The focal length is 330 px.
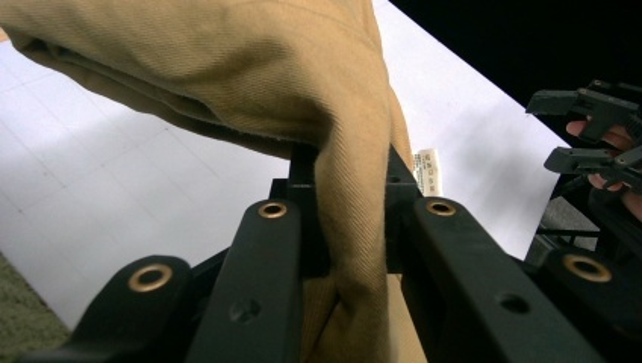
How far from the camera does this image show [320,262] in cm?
8.8

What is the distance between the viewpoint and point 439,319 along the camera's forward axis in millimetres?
70

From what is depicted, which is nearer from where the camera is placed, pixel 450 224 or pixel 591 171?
pixel 450 224

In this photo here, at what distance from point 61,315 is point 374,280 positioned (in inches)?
9.06

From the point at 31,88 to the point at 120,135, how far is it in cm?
8.2

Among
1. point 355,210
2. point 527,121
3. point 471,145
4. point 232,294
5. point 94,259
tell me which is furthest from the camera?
point 527,121

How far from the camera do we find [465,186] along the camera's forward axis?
0.375 m

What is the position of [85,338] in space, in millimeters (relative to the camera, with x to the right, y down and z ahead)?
(-35, 23, 48)

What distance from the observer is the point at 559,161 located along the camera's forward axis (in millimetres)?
270

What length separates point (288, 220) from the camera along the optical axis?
0.253ft

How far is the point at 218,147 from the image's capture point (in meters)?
0.300

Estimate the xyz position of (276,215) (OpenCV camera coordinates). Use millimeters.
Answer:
(-11, 8, 79)

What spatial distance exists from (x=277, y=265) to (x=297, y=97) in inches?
1.73

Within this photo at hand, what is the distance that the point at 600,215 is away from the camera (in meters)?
0.359

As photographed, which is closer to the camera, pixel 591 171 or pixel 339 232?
pixel 339 232

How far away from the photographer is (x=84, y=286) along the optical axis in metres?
0.219
